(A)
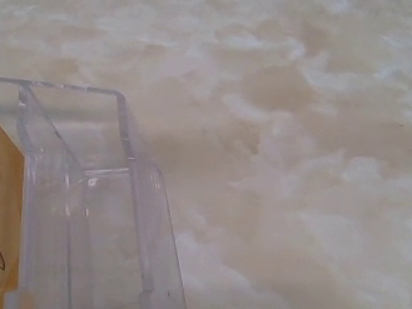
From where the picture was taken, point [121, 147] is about 216 millimeters away.
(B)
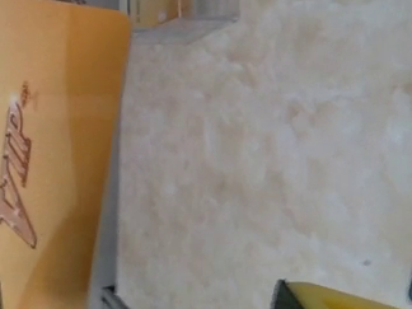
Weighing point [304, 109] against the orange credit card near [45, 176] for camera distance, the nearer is the orange credit card near [45, 176].
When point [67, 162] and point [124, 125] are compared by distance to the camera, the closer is point [67, 162].
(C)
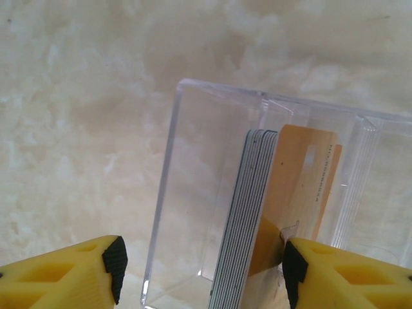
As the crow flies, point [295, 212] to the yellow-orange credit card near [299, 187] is 11 millimeters.
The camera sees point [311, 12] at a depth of 136 millimeters.
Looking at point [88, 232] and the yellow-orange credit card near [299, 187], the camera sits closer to the yellow-orange credit card near [299, 187].
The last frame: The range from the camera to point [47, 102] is 213 millimeters.
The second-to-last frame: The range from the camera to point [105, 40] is 91 millimeters.
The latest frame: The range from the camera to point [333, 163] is 129 millimeters.
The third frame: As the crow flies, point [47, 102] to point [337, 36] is 219 millimeters.
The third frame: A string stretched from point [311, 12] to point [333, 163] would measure 82 millimeters.
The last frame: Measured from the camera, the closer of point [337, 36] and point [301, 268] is point [301, 268].
